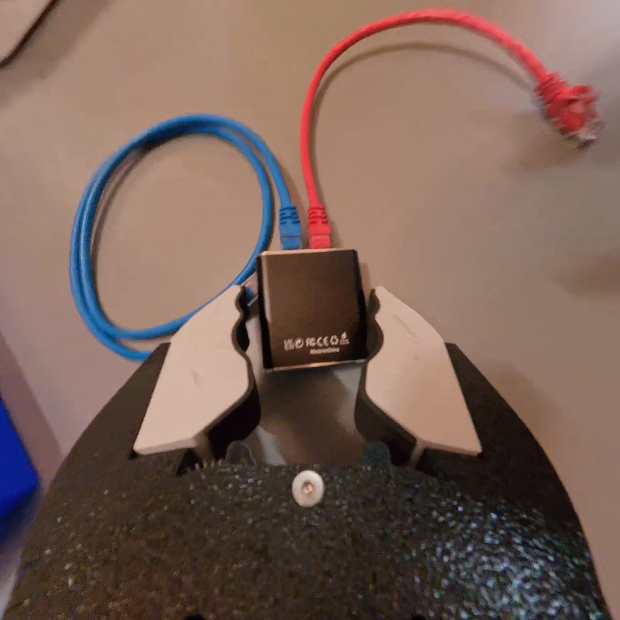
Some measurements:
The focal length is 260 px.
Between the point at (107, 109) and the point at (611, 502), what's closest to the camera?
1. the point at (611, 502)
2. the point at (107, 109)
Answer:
1.
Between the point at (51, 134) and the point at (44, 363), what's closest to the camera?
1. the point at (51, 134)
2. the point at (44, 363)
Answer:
2.
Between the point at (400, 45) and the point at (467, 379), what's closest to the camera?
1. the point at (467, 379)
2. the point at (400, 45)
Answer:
1.
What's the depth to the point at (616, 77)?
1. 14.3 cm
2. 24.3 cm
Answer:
1.
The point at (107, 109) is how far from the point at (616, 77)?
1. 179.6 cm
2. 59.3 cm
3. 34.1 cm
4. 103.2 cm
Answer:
3.
